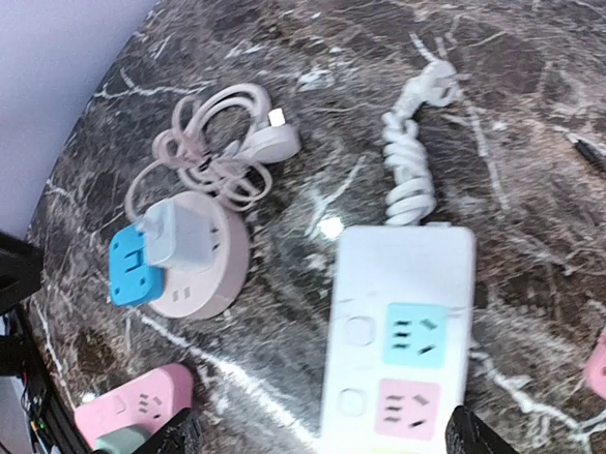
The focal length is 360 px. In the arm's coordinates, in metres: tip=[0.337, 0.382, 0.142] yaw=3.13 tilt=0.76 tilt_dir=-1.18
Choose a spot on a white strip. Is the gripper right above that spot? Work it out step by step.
White strip: at (399, 352)
Where the gripper would land: (387, 383)
Error right in the picture: about 0.007 m
Error up in the picture: about 0.017 m
Picture right, in the arm's axes = (cos(yaw), sin(yaw)) = (cos(3.13), sin(3.13)) = (-1.000, 0.012)
Picture up, in the arm's axes = (-sin(yaw), cos(yaw)) = (-0.012, -1.000)
Move = error right * picture right + error up * picture up = 0.007 * (-1.000, 0.012) + 0.017 * (-0.012, -1.000) = (-0.007, -0.017) m
Goal = tip + move = (0.337, 0.382) + (-0.007, -0.017) = (0.330, 0.365) m
Length of the move = sqrt((-0.007)^2 + (-0.017)^2) = 0.018 m
Lined up (within 0.02 m)? 0.018 < 0.02, so yes
